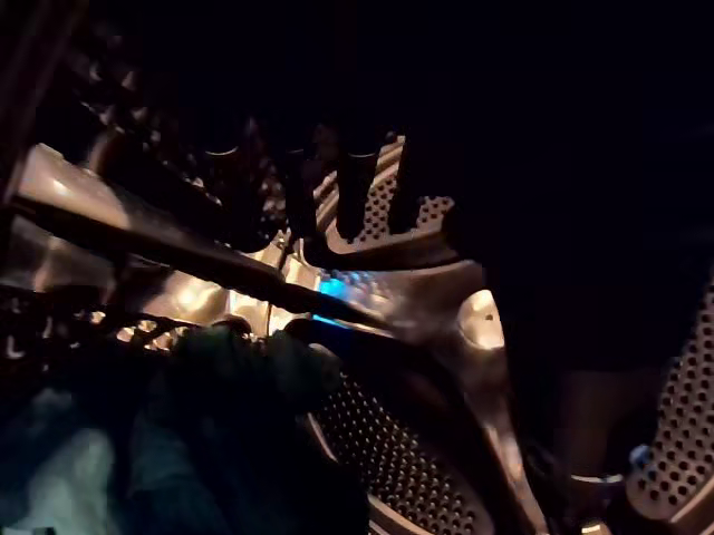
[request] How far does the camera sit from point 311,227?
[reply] About 128 millimetres
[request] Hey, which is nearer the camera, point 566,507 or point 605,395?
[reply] Point 605,395
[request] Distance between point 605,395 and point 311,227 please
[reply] About 107 millimetres
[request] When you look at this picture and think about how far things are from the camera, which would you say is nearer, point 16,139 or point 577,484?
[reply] Point 16,139
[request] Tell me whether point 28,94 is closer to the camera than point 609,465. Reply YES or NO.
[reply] YES
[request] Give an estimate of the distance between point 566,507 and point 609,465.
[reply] About 39 millimetres
